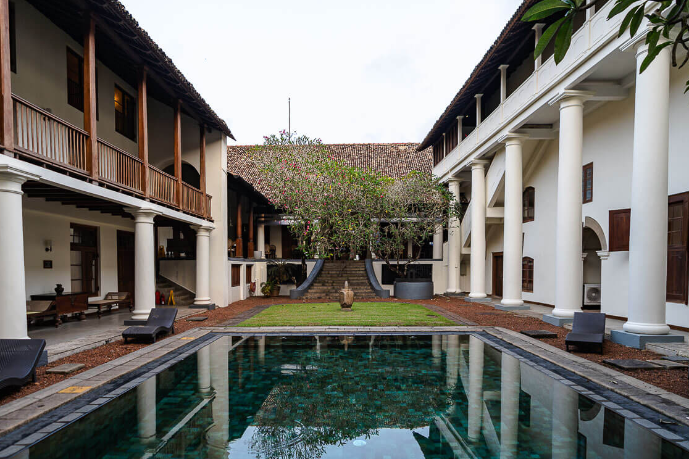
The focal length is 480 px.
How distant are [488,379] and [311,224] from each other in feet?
44.3

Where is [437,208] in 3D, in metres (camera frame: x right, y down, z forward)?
(4.11, -0.96, 21.48)

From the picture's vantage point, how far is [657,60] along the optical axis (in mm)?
9493

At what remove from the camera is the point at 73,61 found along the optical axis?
41.9ft

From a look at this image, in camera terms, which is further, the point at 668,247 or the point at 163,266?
the point at 163,266

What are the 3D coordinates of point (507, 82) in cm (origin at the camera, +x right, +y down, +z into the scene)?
(617, -560, 1835)

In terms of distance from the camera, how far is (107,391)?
21.4 ft

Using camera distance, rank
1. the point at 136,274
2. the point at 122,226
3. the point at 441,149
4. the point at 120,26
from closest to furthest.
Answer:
the point at 120,26, the point at 136,274, the point at 122,226, the point at 441,149

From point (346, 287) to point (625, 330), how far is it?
8.75 m

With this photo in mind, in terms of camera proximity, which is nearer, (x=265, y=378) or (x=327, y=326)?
(x=265, y=378)

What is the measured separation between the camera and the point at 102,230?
50.7ft

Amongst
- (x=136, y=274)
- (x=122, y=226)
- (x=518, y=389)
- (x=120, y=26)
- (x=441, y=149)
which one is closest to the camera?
(x=518, y=389)

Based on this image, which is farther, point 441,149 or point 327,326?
point 441,149

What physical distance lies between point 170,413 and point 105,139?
10.9 m

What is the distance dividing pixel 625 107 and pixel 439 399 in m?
10.9

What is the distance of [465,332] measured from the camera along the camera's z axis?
475 inches

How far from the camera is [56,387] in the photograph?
6497 mm

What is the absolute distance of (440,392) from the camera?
6.98 m

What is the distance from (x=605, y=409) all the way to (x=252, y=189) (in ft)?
58.6

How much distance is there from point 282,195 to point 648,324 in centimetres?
1465

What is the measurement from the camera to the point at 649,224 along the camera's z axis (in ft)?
30.8

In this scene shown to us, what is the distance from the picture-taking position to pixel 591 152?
15.2m

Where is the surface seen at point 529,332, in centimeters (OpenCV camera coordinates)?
(417, 233, 1109)
